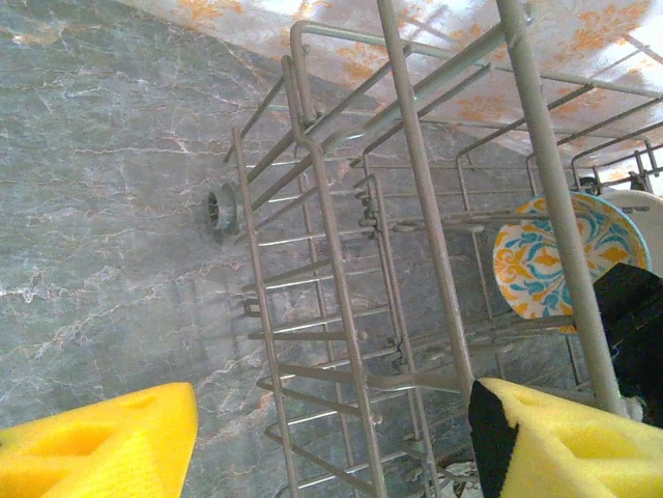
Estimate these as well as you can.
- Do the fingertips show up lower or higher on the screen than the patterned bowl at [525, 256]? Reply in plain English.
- In the photo, the fingertips appear lower than the patterned bowl at [525, 256].
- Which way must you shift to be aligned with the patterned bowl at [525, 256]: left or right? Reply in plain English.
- To bring the tool in line with the patterned bowl at [525, 256], nudge it right.
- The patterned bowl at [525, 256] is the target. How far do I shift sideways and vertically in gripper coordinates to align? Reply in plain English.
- Aligning the claw with the patterned bowl at [525, 256] in the gripper's own frame takes 18.7cm right and 10.4cm down.
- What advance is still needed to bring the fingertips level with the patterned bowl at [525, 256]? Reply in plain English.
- The forward distance from the fingertips along the approach axis to the patterned bowl at [525, 256] is 28.3cm.
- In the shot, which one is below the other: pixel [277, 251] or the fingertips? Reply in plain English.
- The fingertips appear below pixel [277, 251] in the shot.
